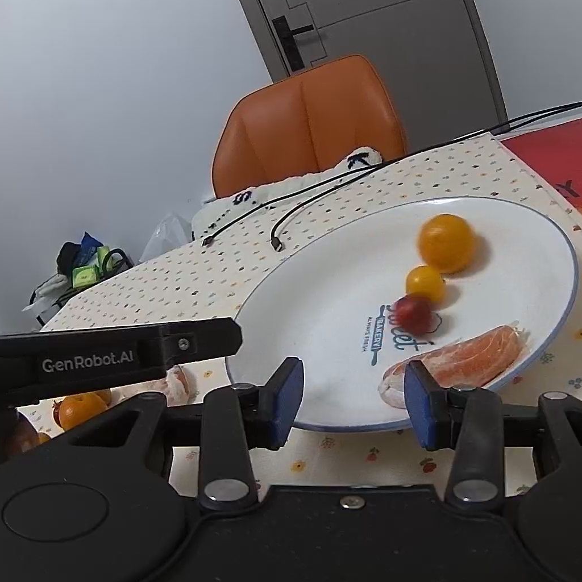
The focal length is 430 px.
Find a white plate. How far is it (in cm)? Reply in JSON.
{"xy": [319, 305], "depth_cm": 30.0}
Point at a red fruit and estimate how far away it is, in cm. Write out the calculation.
Position in the image: (414, 316)
Endpoints: (393, 315), (433, 315)
Span in pixels = 433 − 393 = 40 px
Actual span ≈ 2.3 cm
Distance from the camera = focal length × actual span / span in pixels = 430 × 2.3 / 40 = 24.7 cm
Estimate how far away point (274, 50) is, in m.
1.52
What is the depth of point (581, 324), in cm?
20.5
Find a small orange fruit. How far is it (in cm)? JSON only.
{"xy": [76, 408], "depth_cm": 25.2}
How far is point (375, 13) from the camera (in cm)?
147.3
